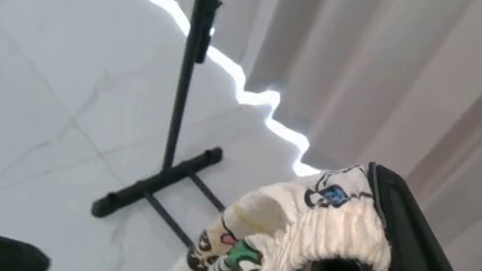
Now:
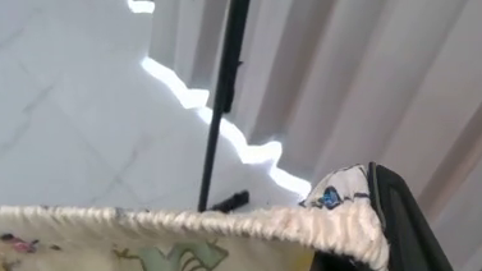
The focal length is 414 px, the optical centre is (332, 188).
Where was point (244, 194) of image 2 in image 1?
[218, 151]
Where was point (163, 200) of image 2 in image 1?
[126, 150]
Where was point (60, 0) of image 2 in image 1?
out of view
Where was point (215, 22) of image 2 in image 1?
out of view
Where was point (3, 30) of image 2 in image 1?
out of view
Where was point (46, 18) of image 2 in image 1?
out of view
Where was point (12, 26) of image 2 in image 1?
out of view
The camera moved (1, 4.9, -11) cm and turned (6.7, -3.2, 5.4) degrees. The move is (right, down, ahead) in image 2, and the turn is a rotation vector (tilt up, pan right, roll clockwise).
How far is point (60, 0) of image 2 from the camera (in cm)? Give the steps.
Match in image 1: out of view, so can't triangulate
Depth by eye ≈ 179.3 cm
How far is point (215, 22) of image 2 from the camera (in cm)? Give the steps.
Match in image 1: out of view, so can't triangulate
Depth by eye ≈ 152.5 cm
